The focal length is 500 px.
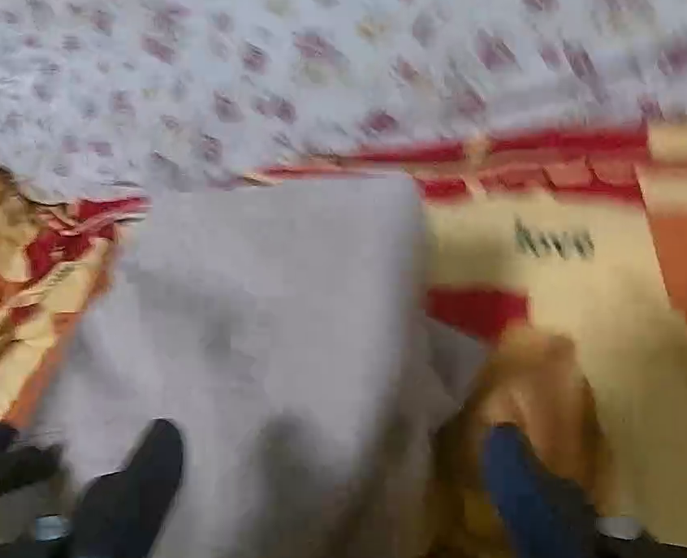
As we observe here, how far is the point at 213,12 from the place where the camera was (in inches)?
17.35

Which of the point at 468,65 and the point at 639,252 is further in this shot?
the point at 468,65

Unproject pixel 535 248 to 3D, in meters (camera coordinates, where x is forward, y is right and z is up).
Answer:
(0.285, 0.115, 0.018)

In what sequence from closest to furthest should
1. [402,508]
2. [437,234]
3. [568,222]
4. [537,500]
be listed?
[537,500] → [402,508] → [568,222] → [437,234]

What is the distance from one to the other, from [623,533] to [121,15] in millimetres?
625

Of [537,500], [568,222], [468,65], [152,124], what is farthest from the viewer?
[152,124]

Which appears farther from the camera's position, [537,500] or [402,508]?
[402,508]

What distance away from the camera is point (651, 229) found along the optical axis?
266mm

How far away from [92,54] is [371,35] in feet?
1.219

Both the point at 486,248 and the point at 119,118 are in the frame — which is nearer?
the point at 486,248

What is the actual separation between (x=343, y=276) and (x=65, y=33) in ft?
1.954

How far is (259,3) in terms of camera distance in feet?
1.381

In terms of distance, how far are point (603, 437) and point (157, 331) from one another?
208mm

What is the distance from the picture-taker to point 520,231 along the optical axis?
30.0cm

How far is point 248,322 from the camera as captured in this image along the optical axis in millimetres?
202

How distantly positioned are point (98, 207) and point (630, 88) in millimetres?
599

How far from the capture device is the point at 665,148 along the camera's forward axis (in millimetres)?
309

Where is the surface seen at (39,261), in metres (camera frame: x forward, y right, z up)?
(0.560, -0.392, 0.025)

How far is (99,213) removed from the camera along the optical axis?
22.82 inches

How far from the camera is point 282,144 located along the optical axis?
45.5cm

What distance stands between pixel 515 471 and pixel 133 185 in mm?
561

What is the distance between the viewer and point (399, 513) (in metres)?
0.142

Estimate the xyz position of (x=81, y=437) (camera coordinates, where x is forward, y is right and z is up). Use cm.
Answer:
(20.3, -12.3, -7.4)
